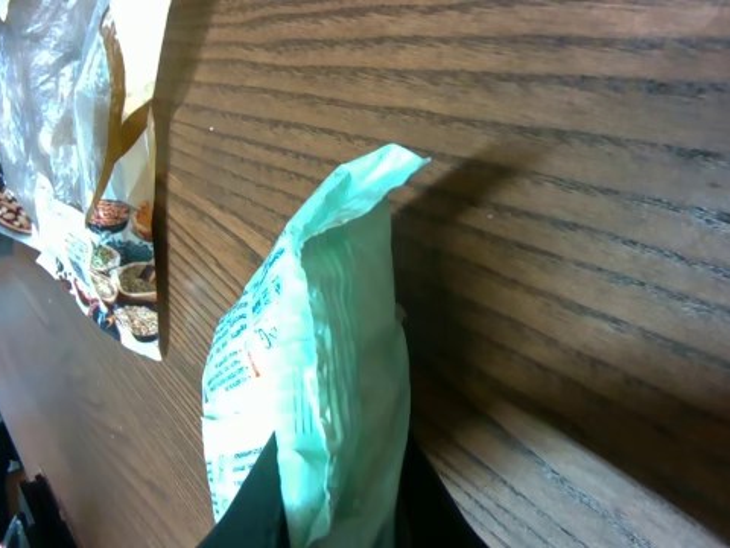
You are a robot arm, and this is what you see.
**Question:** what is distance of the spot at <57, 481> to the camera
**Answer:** 43.2 cm

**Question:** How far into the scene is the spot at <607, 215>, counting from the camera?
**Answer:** 8.4 cm

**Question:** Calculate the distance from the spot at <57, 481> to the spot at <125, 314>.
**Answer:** 32.9 cm

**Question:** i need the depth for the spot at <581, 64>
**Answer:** 8.3 cm

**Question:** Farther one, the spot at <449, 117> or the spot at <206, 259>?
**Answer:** The spot at <206, 259>

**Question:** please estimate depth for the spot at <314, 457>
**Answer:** 6.6 cm

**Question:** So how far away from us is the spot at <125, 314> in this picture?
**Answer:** 20.6 cm

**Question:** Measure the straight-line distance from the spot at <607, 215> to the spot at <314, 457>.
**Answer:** 6.2 cm

